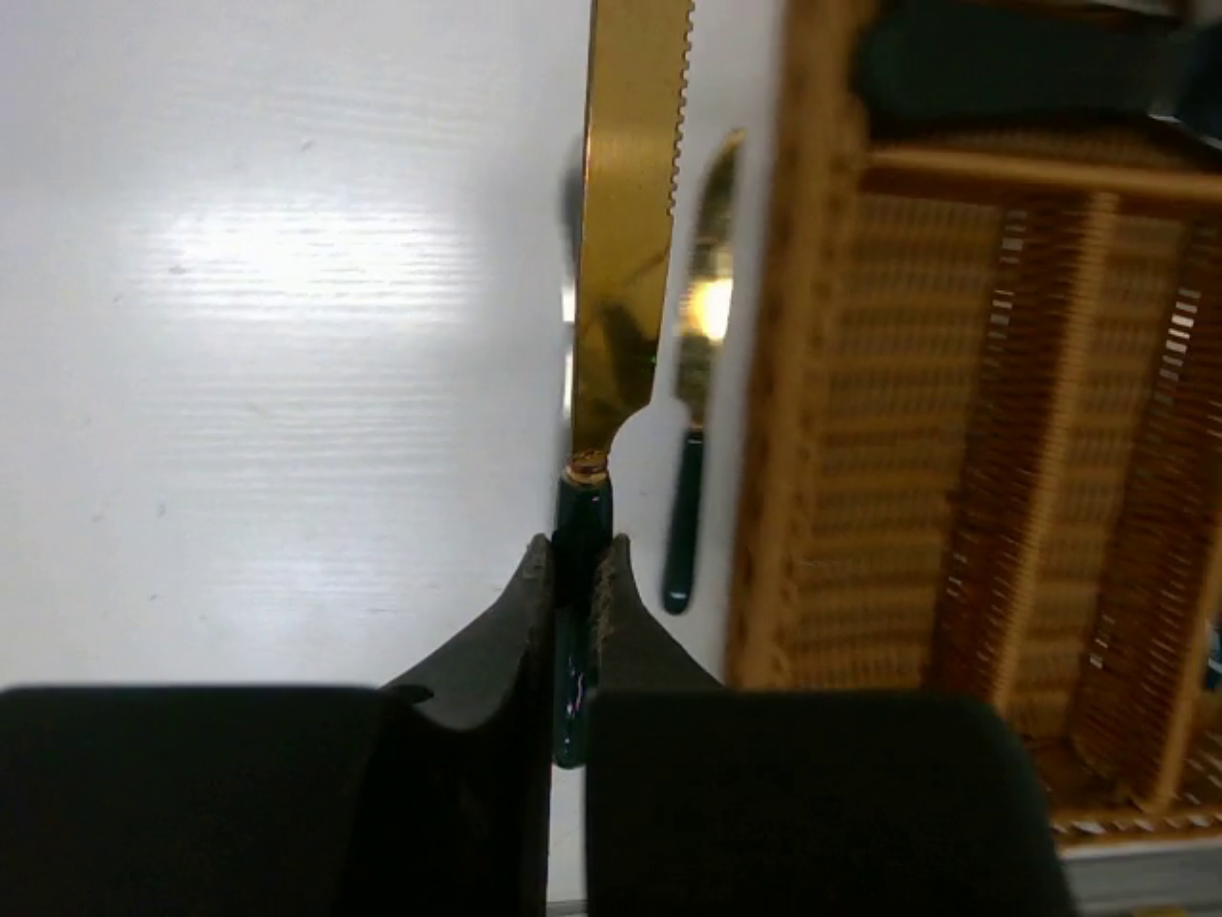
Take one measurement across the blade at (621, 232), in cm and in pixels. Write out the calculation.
Actual span ≈ 1.3 cm
Edge pixels: (583, 230), (668, 235)
Span in pixels = √((668 - 583)² + (235 - 230)²) = 85 px
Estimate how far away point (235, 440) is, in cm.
28.5
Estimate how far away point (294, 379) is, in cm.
28.2
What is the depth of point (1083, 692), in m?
0.365
